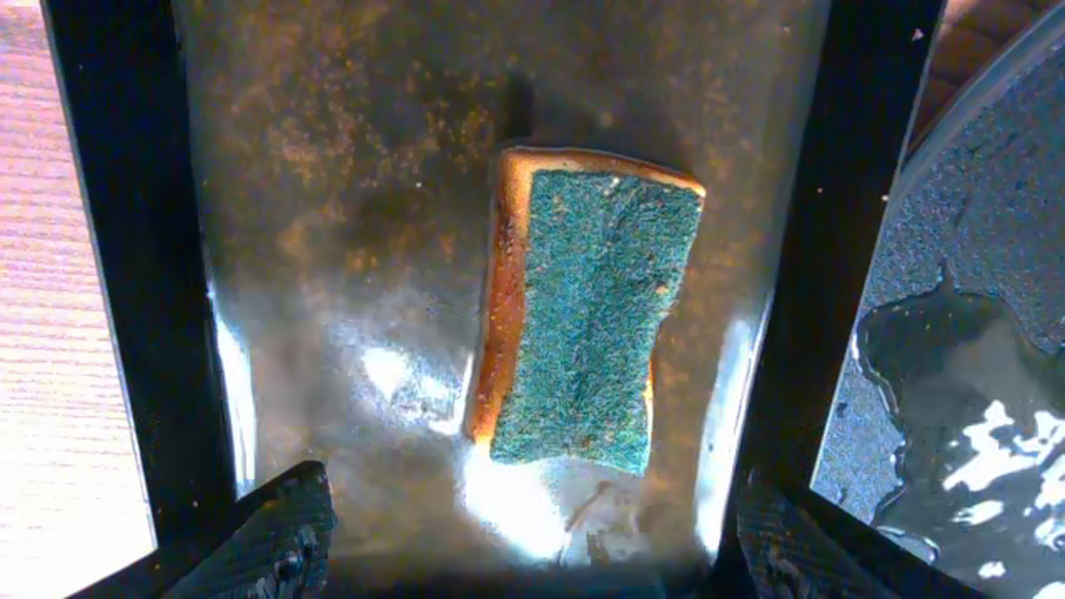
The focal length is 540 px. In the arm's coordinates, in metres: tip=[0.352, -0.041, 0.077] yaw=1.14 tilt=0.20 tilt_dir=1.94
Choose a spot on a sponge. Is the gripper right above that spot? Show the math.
Sponge: pixel (581, 308)
Where the gripper would land: (502, 353)
Offset right in the image ≈ 0.022 m
Offset up in the image ≈ 0.014 m
Image right, in the arm's axes = (cos(yaw), sin(yaw)) = (cos(1.14), sin(1.14)) = (0.418, 0.909)
Image up, in the arm's axes = (-sin(yaw), cos(yaw)) = (-0.909, 0.418)
Move = offset right * image right + offset up * image up = 0.022 * (0.418, 0.909) + 0.014 * (-0.909, 0.418) = (-0.004, 0.026) m
New position = tip + move = (0.352, -0.041) + (-0.004, 0.026) = (0.348, -0.015) m
Length of the move = sqrt((-0.004)^2 + 0.026^2) = 0.026 m
Lined up (within 0.02 m)? 0.026 >= 0.02, so no
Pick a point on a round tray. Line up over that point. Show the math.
Round tray: pixel (982, 333)
Where the gripper would land: (502, 353)
Offset right in the image ≈ 0.180 m
Offset up in the image ≈ -0.010 m (measured parallel to the ground, though from here the point appears above the landing spot)
Image right, in the arm's axes = (cos(yaw), sin(yaw)) = (cos(1.14), sin(1.14)) = (0.418, 0.909)
Image up, in the arm's axes = (-sin(yaw), cos(yaw)) = (-0.909, 0.418)
Move = offset right * image right + offset up * image up = 0.180 * (0.418, 0.909) + (-0.010) * (-0.909, 0.418) = (0.084, 0.159) m
New position = tip + move = (0.352, -0.041) + (0.084, 0.159) = (0.436, 0.118) m
Length of the move = sqrt(0.084^2 + 0.159^2) = 0.180 m
Lined up before moving (within 0.02 m)? 0.180 >= 0.02, so no
